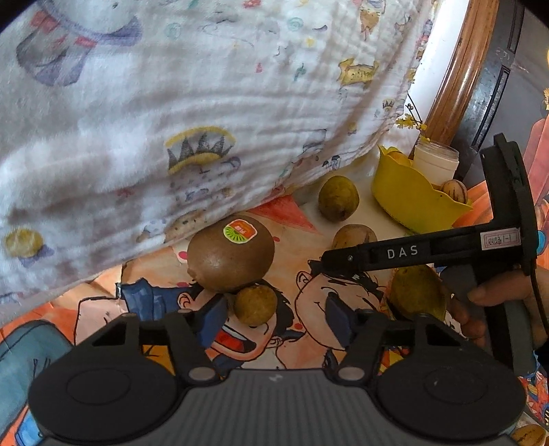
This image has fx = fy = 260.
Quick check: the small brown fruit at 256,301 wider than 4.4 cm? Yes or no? no
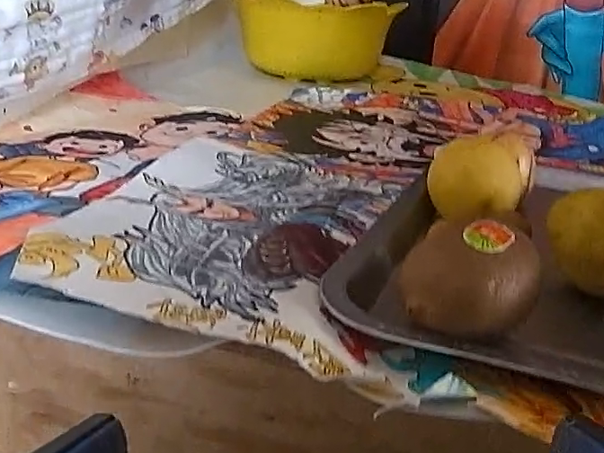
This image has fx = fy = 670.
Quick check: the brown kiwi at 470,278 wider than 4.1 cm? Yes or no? yes
